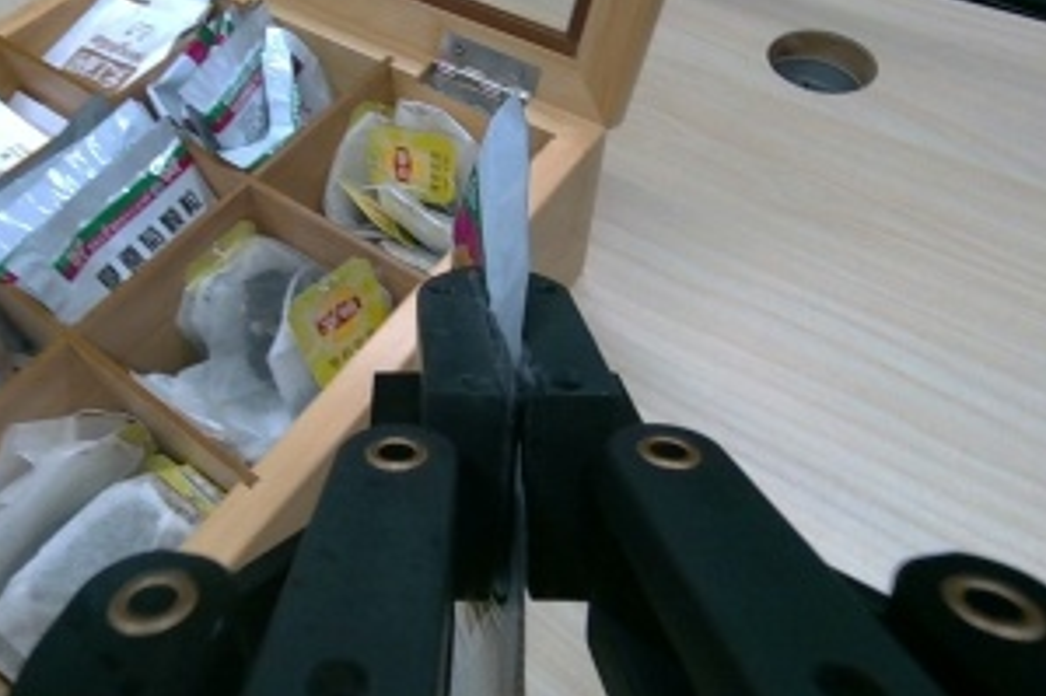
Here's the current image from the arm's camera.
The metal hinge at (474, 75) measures 2.0 centimetres across.
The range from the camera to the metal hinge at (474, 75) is 25.9 centimetres.
